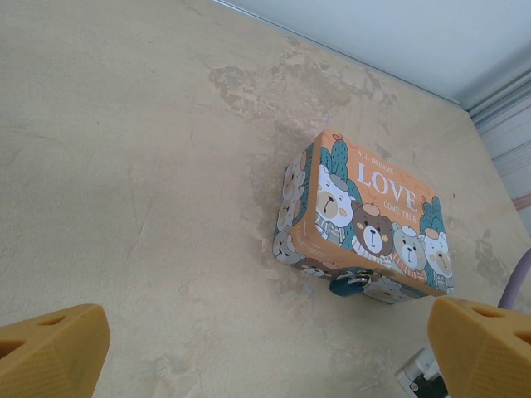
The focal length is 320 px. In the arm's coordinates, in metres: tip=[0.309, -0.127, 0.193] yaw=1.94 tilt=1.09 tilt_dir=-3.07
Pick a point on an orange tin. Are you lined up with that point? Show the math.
Orange tin: pixel (360, 225)
Where the gripper would land if lowered straight down: (139, 361)
Gap right in the picture ≈ 0.156 m
Gap up in the picture ≈ 0.112 m
Picture right, in the arm's axes = (cos(yaw), sin(yaw)) = (cos(1.94), sin(1.94)) = (-0.361, 0.933)
Picture up, in the arm's axes = (-sin(yaw), cos(yaw)) = (-0.933, -0.361)
Move = gap right * picture right + gap up * picture up = 0.156 * (-0.361, 0.933) + 0.112 * (-0.933, -0.361) = (-0.161, 0.105) m
New position = tip + move = (0.309, -0.127) + (-0.161, 0.105) = (0.148, -0.022) m
Length of the move = sqrt((-0.161)^2 + 0.105^2) = 0.192 m
Lined up (within 0.02 m)? 0.192 >= 0.02, so no
